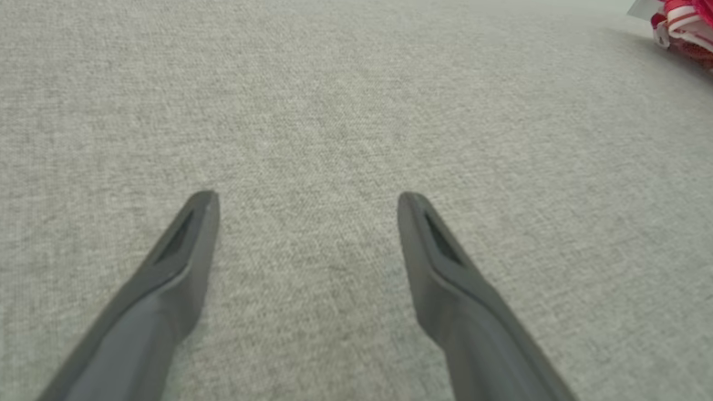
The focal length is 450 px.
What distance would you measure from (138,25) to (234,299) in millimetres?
129

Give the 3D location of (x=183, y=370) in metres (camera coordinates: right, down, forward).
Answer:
(-0.033, 0.033, 0.082)

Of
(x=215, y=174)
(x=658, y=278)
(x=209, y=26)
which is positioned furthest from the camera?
(x=209, y=26)

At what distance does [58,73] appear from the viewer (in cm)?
12.7

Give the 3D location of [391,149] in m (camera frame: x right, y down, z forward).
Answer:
(0.012, -0.017, 0.151)

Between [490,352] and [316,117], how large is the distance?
101 mm

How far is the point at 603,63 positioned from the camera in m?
0.29

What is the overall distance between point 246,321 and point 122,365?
34 mm

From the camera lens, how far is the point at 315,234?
0.12 metres

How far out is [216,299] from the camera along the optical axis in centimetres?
9.3

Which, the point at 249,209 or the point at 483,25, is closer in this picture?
the point at 249,209

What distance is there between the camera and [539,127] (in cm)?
19.5

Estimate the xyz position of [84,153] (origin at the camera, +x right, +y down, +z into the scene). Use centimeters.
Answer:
(-7.2, -1.2, 10.8)

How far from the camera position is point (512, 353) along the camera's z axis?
0.07 meters

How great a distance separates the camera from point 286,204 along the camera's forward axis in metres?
0.12

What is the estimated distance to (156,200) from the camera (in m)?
0.10

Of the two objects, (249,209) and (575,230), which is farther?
(575,230)

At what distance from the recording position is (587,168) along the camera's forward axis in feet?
0.60

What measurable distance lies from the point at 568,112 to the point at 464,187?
9.8 cm

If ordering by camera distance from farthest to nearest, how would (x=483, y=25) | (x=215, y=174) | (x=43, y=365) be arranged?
(x=483, y=25) → (x=215, y=174) → (x=43, y=365)

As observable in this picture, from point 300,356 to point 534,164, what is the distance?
120 millimetres

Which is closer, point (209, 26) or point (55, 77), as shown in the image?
point (55, 77)
